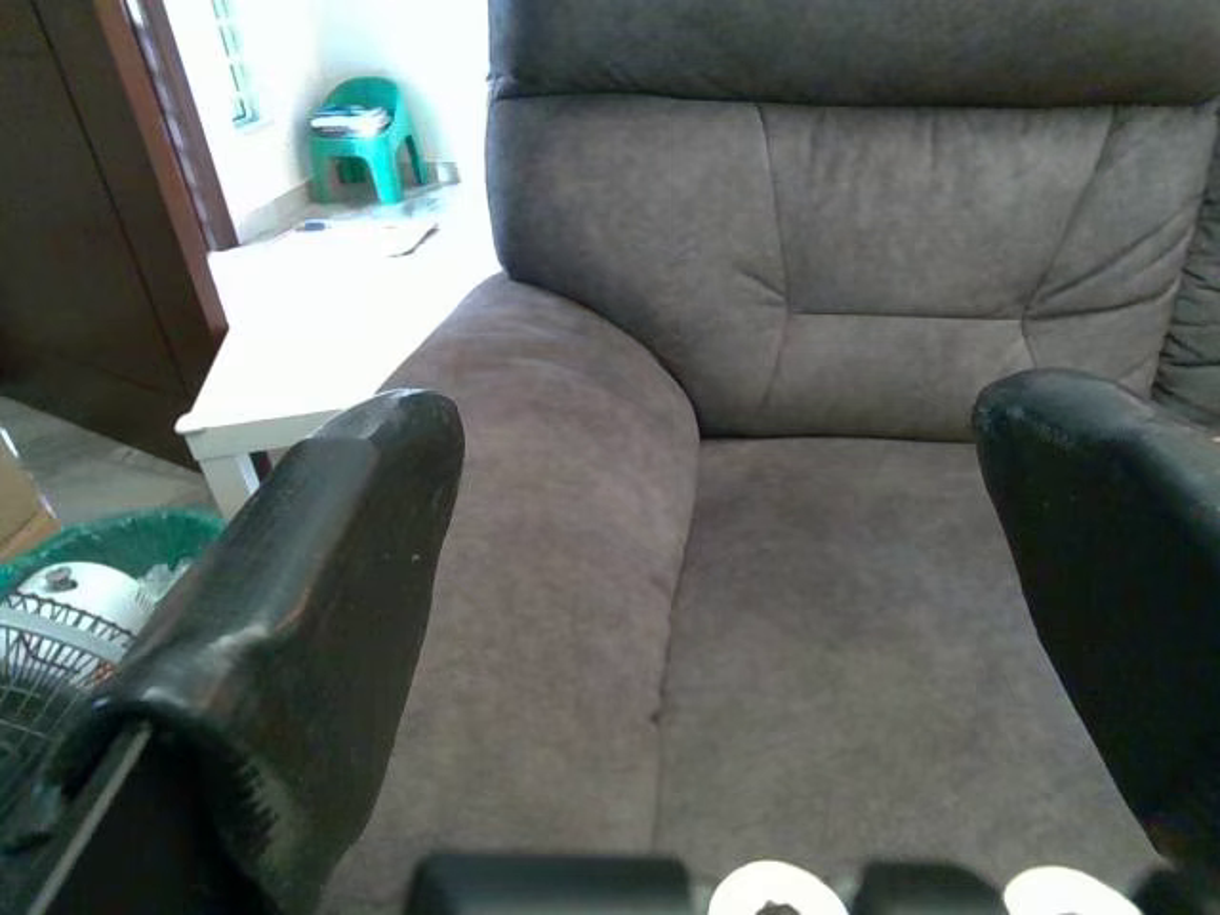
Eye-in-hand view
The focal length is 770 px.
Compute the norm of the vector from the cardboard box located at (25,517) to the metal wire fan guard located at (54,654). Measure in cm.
roughly 58.6 centimetres
